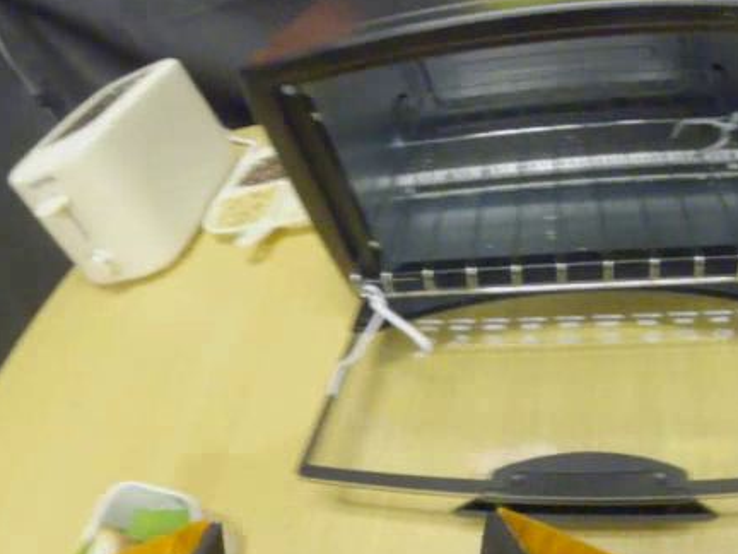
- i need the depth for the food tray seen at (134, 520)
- Around 257 mm.
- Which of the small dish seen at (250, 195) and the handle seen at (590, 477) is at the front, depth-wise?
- The handle.
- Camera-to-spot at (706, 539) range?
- Around 197 mm.
